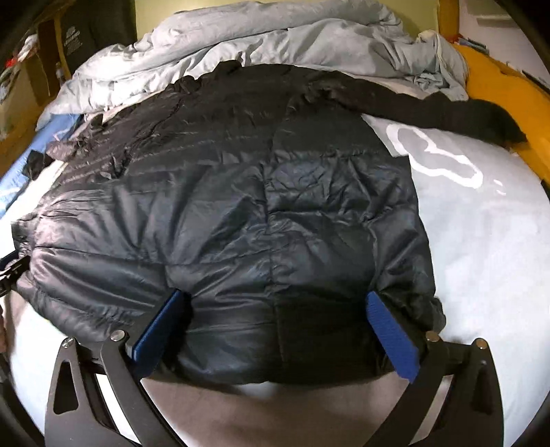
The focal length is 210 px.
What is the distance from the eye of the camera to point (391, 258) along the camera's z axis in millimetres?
105

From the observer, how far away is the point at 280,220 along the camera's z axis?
0.406 feet

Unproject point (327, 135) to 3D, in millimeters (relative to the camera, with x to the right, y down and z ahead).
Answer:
(51, -90, 183)

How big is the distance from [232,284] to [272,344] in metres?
0.04

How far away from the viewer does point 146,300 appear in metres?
0.11

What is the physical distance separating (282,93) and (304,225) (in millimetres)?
258

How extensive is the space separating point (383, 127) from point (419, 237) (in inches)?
7.19

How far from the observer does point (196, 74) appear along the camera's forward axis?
45.4 cm

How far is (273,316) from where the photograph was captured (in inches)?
3.89

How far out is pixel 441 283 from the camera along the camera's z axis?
0.10m

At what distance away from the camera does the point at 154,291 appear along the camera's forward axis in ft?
0.36

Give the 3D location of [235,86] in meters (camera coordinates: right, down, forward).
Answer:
(-0.070, -0.266, 0.323)

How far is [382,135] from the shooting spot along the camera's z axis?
205 mm

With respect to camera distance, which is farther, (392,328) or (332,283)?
(332,283)

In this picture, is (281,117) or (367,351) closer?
(367,351)

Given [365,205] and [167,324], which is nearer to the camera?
[167,324]

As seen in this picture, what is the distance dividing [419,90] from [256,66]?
439mm
